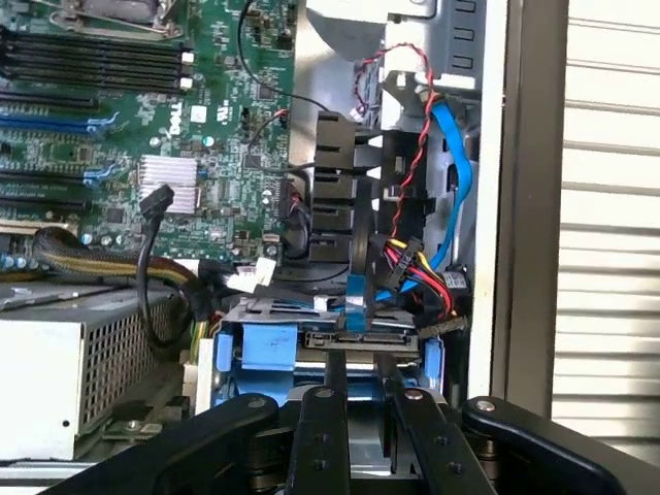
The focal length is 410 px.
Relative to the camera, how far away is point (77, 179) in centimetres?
31.6

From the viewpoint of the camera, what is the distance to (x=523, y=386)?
19.7 centimetres

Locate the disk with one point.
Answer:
[366,337]

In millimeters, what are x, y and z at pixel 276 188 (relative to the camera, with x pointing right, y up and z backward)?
(-44, 53, -341)

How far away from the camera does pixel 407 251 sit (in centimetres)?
17.0

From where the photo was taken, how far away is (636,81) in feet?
1.298

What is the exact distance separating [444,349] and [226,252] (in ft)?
0.654

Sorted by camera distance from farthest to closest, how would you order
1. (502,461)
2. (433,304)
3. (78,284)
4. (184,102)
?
(184,102) > (78,284) > (433,304) > (502,461)

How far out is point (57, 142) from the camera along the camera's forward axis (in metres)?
0.325

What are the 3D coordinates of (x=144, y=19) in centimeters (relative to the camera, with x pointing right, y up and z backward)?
(-15.2, 19.2, -33.0)

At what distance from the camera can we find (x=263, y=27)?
34.1 centimetres

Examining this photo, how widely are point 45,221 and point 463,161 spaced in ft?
1.026

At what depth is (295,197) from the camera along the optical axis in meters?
0.337

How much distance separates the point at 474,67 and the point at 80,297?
0.994 ft

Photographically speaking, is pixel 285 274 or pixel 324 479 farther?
pixel 285 274

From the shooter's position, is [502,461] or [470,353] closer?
[502,461]

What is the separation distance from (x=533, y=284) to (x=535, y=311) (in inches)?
0.54

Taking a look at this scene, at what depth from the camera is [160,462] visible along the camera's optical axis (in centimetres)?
7.7
